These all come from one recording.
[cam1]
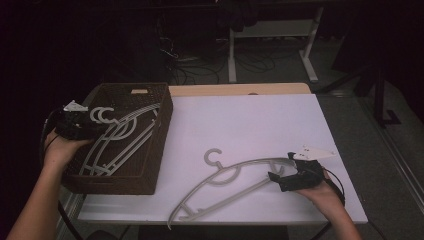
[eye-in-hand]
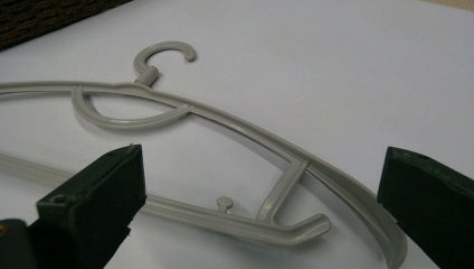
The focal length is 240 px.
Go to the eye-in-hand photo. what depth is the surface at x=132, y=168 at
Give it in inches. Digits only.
3.2

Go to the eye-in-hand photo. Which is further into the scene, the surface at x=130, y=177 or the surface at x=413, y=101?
surface at x=413, y=101

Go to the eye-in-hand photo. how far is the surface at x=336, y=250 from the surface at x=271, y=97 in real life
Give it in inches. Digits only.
5.1

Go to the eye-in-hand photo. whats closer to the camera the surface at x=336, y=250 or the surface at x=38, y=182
surface at x=336, y=250

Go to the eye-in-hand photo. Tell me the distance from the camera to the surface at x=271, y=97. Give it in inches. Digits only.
8.6

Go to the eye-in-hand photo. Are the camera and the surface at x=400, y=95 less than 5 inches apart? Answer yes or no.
no

